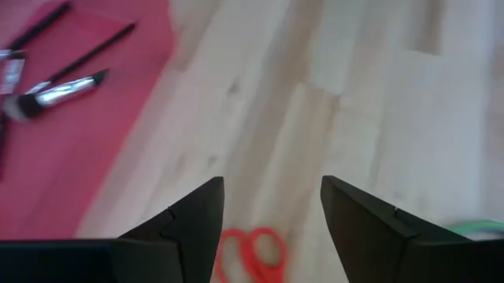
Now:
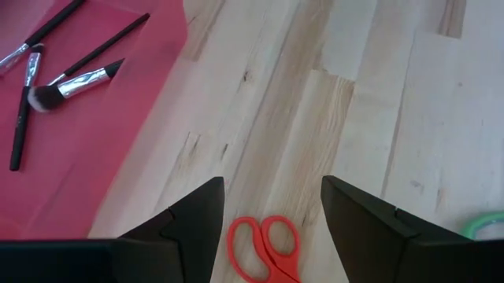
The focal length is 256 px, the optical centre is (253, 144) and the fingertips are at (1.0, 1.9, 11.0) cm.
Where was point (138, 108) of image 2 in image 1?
[124, 118]
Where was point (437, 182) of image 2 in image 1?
[417, 193]
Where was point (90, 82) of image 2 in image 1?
[75, 91]
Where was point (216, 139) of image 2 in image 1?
[203, 151]
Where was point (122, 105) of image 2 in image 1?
[108, 116]
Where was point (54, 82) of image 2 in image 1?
[37, 90]
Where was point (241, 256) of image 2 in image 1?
[228, 269]
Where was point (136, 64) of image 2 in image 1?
[123, 73]
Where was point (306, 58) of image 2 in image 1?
[293, 72]
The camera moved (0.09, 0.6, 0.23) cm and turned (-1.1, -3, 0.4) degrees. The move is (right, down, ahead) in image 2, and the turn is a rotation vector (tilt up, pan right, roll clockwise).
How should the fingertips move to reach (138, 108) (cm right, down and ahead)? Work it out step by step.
Match in image 1: (124, 118)
Lens distortion: small
Corrected for the turn = (124, 118) rotated by (1.1, 3, -0.4) degrees = (140, 115)
Shift in y = 115 − 108 = 7 px, too small to triangulate
Estimated depth ≈ 22.1 cm
Right of the camera = (x − centre x) × depth / focal length = (138 − 253) × 22.1 / 256 = -9.9 cm
Down from the camera = (y − centre y) × depth / focal length = (108 − 144) × 22.1 / 256 = -3.1 cm
From the fingertips = (right, down, depth) − fingertips = (-9.9, -3.1, 22.1) − (1.0, 1.9, 11.0) = (-10.9, -5.0, 11.1) cm
Would closing now pinch that exact spot? no
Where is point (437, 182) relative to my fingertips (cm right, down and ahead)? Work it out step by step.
Match in image 1: (417, 193)
Lens distortion: small
Corrected for the turn = (417, 193) rotated by (1.1, 3, -0.4) degrees = (436, 188)
Shift in y = 188 − 182 = 6 px, too small to triangulate
Estimated depth ≈ 21.2 cm
Right of the camera ≈ 15.4 cm
Down from the camera ≈ 3.2 cm
From the fingertips = (right, down, depth) − fingertips = (15.4, 3.2, 21.2) − (1.0, 1.9, 11.0) = (14.4, 1.3, 10.2) cm
Would closing now pinch that exact spot? no
